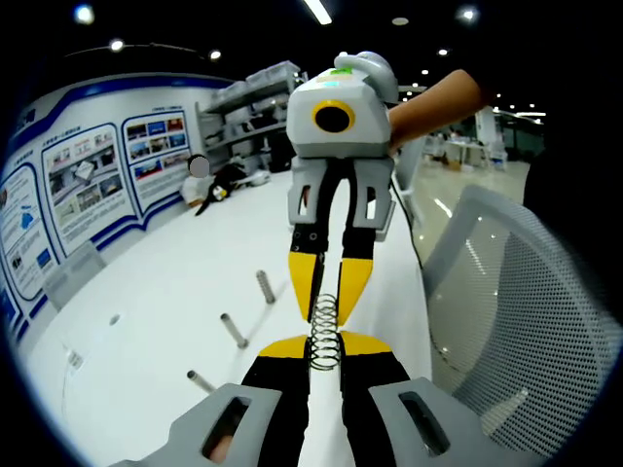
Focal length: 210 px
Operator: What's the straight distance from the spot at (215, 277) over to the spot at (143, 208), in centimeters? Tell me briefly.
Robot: Around 207.2 cm.
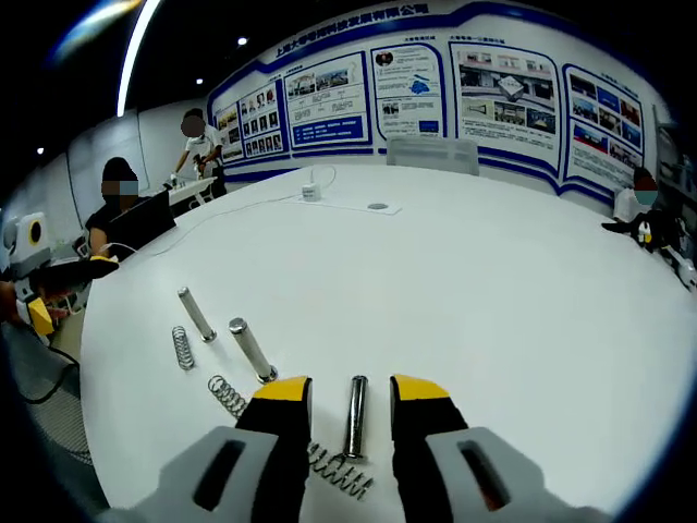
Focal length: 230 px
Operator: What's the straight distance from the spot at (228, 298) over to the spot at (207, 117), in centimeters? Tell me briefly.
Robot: Around 520.4 cm.
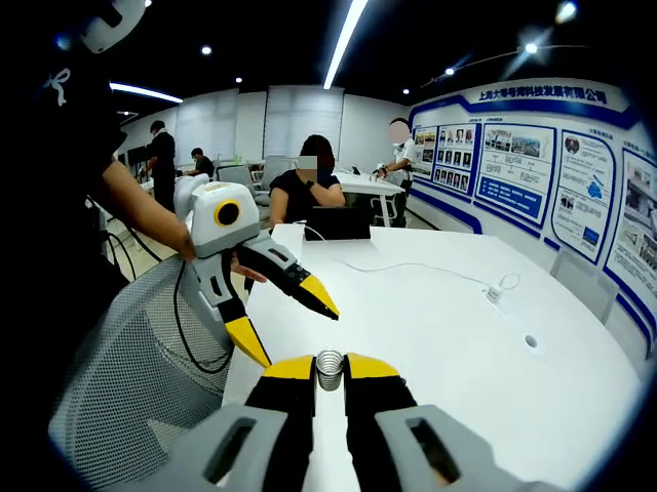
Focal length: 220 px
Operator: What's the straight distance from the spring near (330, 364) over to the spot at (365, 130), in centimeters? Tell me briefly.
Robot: Around 498.3 cm.
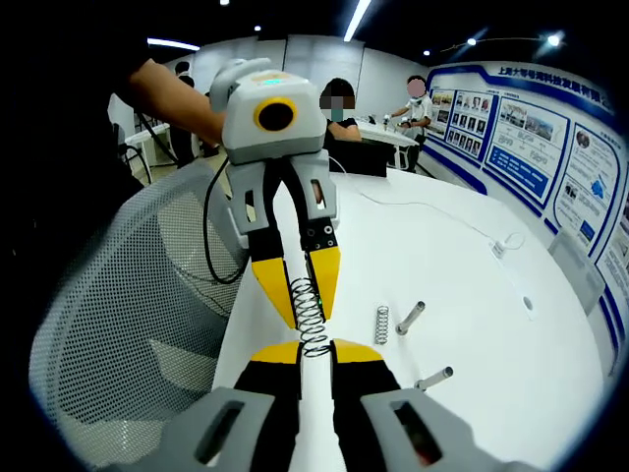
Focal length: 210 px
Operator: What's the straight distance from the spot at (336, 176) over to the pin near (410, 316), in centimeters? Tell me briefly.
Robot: Around 51.5 cm.
